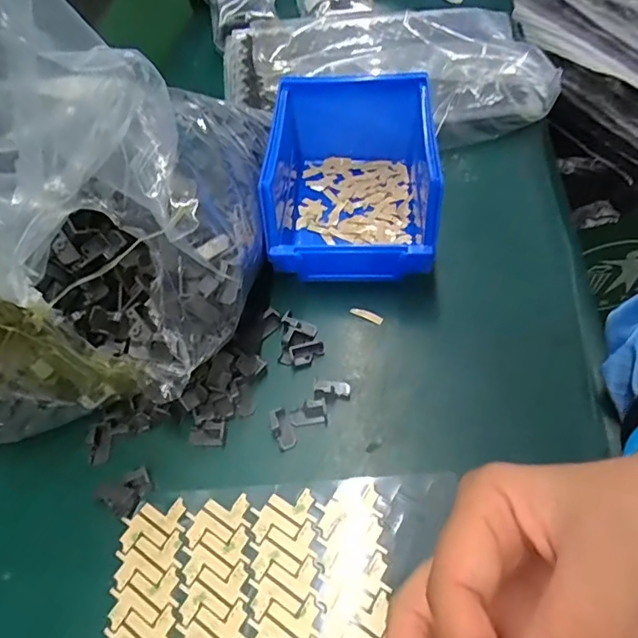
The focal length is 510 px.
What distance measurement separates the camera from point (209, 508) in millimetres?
265

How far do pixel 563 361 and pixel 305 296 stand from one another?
0.16 m

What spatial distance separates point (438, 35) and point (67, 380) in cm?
43.9

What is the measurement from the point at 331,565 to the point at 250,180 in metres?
0.21

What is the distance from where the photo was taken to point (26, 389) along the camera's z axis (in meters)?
0.26

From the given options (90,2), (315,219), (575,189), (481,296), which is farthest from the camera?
(90,2)

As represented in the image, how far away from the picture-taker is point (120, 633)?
0.24 metres

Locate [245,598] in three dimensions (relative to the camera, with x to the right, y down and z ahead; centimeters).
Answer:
(-3.5, 13.1, 24.1)

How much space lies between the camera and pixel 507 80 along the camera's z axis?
391 millimetres

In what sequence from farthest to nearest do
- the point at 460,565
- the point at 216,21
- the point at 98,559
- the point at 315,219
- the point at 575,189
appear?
the point at 575,189
the point at 216,21
the point at 315,219
the point at 98,559
the point at 460,565

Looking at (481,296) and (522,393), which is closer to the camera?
(522,393)

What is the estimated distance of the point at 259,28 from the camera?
0.50 metres

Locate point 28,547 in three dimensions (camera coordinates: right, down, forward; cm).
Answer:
(-14.9, 11.7, 26.3)

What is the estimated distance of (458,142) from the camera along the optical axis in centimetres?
40.9

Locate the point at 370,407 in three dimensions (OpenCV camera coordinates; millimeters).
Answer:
(29, 50, 293)

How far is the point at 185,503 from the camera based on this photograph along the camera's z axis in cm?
27.1

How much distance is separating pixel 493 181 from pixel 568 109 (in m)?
0.29

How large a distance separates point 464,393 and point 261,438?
0.12 metres

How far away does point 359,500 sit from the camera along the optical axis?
26.1cm

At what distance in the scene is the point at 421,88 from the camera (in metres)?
0.35

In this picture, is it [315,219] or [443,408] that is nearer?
[443,408]

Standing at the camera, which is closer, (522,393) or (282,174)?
(522,393)

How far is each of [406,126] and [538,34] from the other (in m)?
0.34
